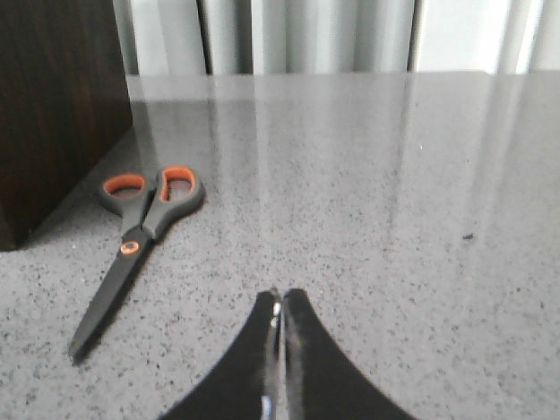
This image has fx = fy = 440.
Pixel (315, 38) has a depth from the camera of 70.1 cm.
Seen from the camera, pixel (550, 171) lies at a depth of 37.8 cm.
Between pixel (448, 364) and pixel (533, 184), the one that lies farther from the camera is pixel (533, 184).
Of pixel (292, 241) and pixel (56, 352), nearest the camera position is pixel (56, 352).
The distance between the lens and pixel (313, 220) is 30.9 cm.
